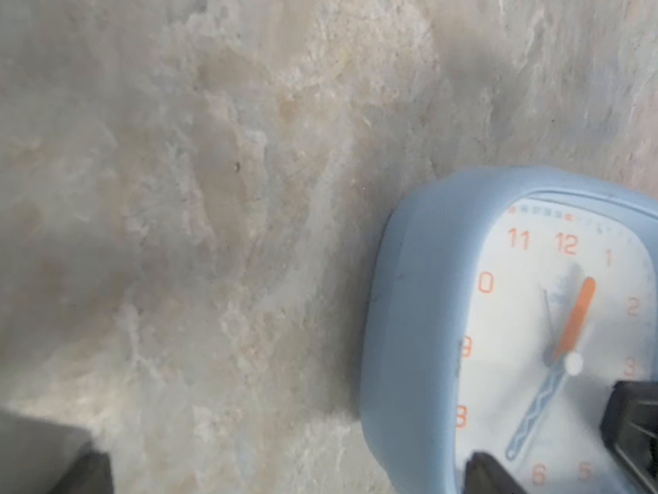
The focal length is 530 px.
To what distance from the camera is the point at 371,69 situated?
134 millimetres

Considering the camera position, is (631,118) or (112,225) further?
(631,118)

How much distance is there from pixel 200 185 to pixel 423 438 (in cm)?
7.8

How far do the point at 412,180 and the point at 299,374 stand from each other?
0.064 metres

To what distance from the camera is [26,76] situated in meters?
0.071

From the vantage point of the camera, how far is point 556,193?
15.3 cm

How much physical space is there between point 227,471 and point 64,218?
0.073 m

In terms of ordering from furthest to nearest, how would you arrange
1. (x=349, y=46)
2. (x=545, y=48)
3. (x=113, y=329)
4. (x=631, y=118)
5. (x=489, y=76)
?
(x=631, y=118) → (x=545, y=48) → (x=489, y=76) → (x=349, y=46) → (x=113, y=329)

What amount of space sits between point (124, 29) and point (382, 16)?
0.243ft

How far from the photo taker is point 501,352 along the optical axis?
0.162 meters

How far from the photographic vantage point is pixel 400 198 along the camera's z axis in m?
0.162

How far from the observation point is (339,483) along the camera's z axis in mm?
173

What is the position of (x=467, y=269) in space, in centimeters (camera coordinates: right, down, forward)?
(3.2, 0.4, 13.1)

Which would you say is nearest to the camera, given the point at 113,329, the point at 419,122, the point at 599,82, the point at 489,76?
the point at 113,329

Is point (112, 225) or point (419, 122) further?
point (419, 122)

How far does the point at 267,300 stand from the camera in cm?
12.5

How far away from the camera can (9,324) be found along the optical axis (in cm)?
7.9

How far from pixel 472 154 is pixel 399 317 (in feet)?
0.256

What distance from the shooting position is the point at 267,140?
112 mm

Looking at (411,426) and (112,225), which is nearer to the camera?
(112,225)

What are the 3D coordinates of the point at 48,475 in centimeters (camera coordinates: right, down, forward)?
(-4.8, 3.6, 9.1)

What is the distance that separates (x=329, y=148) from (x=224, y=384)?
2.23 inches

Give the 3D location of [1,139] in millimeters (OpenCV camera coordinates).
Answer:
(-47, -14, 71)
